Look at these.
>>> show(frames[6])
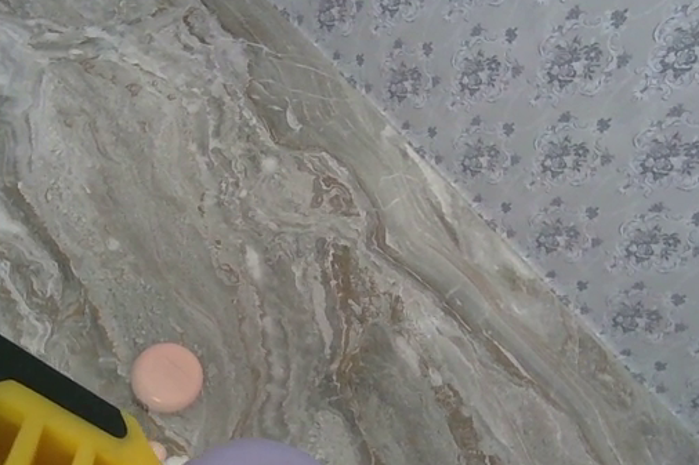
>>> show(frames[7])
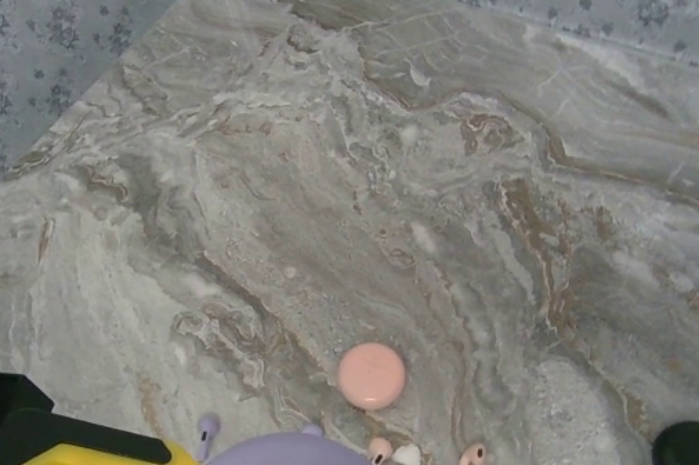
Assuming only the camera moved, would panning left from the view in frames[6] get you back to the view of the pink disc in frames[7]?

Yes

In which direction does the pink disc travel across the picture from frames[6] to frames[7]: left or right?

Right

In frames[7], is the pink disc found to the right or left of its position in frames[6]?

Right

